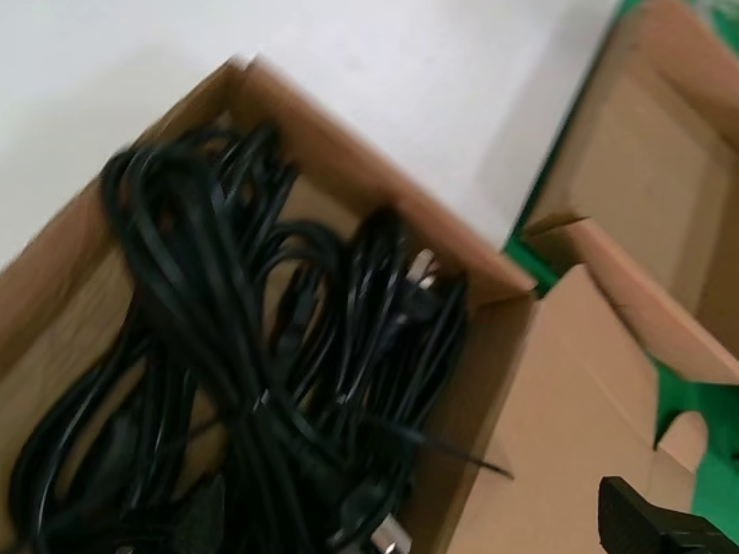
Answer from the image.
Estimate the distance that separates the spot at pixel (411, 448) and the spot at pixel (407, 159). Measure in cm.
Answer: Looks like 16.7 cm.
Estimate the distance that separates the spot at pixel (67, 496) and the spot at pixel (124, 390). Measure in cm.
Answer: Looks like 4.4 cm.
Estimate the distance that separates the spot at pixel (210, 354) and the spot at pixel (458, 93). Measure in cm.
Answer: Looks like 24.5 cm.
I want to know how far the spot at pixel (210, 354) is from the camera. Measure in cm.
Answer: Maybe 19.1 cm.
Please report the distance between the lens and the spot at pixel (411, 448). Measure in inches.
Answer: I'd estimate 10.0 in.
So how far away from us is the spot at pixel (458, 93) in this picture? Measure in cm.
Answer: The camera is 34.6 cm from the spot at pixel (458, 93).
